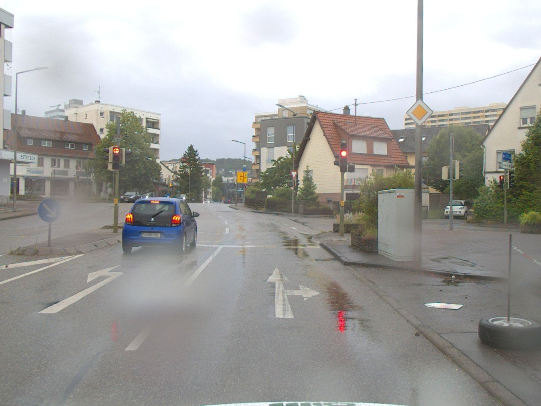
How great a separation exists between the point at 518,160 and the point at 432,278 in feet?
95.8

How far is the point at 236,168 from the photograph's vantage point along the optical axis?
77505 millimetres

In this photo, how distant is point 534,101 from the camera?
37004mm

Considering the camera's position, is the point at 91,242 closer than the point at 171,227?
No

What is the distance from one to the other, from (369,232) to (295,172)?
32900 mm

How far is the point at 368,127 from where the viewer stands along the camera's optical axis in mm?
52296

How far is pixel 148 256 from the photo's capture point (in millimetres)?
13964

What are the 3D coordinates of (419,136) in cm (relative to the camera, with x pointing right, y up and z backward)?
(1980, 837, -7194)

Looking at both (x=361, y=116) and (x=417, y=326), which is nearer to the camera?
(x=417, y=326)

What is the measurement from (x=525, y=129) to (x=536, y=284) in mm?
32508

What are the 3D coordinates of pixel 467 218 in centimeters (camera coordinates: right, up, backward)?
(1345, -102, -3697)

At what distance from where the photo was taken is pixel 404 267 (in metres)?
11.3

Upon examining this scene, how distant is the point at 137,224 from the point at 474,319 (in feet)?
31.6

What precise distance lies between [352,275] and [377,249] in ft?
10.4

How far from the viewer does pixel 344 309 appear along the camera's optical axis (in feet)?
24.7

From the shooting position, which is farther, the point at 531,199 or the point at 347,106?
the point at 347,106

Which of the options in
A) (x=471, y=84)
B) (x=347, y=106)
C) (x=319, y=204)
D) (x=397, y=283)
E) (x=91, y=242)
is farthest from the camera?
(x=347, y=106)

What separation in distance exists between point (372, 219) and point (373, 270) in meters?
3.57

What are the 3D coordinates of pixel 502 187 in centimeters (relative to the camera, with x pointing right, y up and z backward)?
(1543, 95, -3589)

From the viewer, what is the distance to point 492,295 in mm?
8269

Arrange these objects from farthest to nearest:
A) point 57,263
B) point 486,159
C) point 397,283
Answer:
point 486,159 > point 57,263 > point 397,283

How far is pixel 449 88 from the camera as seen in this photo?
11.4 metres

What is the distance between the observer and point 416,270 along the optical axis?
10.9 meters
